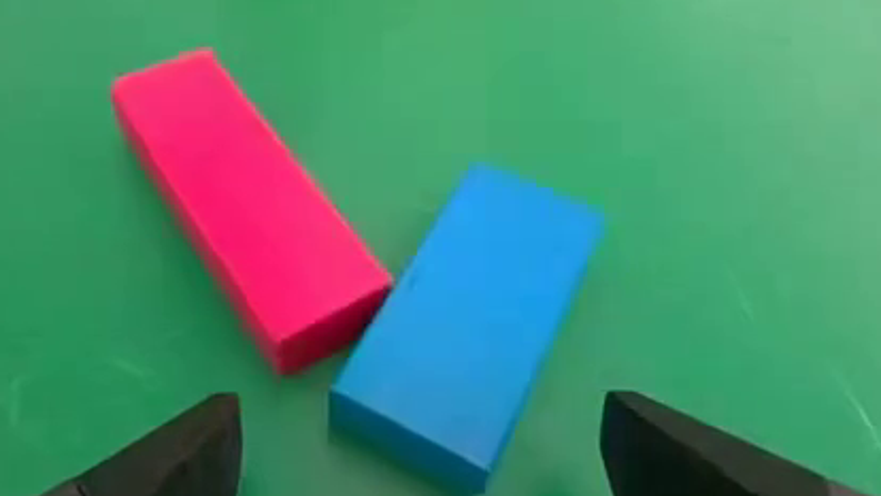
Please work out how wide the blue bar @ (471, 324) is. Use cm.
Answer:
Around 2.9cm
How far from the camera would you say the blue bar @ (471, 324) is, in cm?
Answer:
Around 12.1cm
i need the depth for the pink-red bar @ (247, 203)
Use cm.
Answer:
Around 13.5cm
